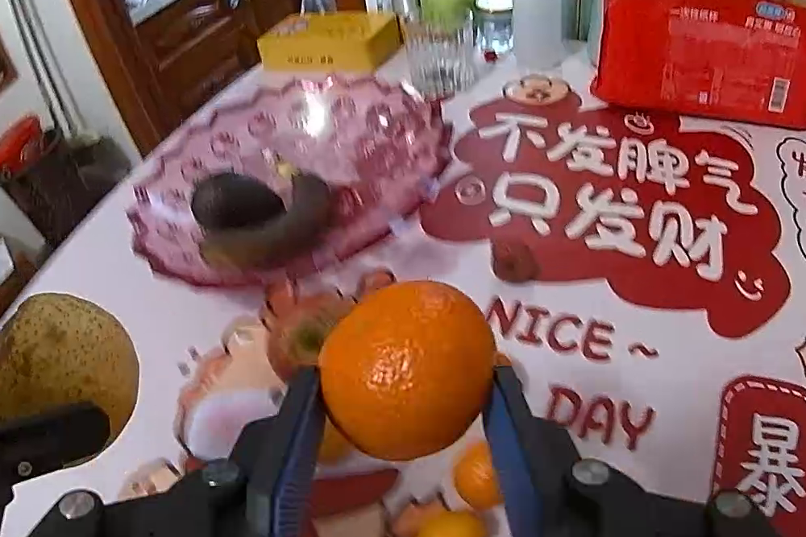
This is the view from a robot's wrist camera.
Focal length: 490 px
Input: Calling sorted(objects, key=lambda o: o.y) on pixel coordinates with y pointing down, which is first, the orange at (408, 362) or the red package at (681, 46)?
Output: The red package.
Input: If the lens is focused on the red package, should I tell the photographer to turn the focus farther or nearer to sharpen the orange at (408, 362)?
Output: Nearer.
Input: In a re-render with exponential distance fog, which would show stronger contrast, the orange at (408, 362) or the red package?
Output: The orange.
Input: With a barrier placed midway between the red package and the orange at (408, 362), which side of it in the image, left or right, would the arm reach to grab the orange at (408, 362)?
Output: Left.
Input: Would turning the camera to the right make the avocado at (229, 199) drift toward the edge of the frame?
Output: Yes.
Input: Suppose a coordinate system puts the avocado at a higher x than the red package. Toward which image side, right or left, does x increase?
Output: Left.
